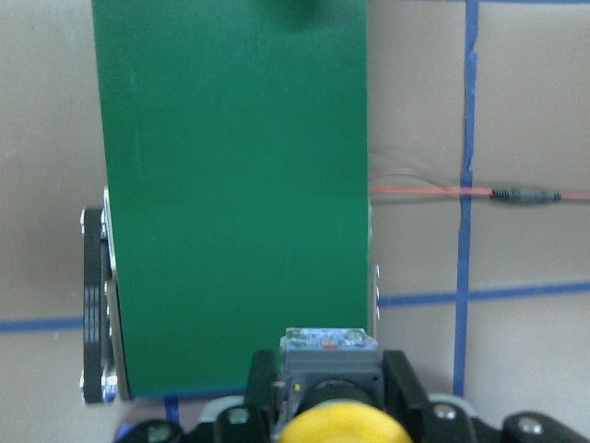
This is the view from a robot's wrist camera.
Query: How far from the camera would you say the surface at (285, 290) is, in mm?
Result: 260 mm
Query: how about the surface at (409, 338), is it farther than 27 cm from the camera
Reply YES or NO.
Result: YES
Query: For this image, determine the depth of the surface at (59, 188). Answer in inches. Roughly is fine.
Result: 12 in
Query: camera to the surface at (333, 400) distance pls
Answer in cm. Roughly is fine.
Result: 14 cm
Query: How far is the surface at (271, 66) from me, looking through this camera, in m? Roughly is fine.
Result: 0.24 m
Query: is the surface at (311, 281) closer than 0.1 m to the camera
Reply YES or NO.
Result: NO
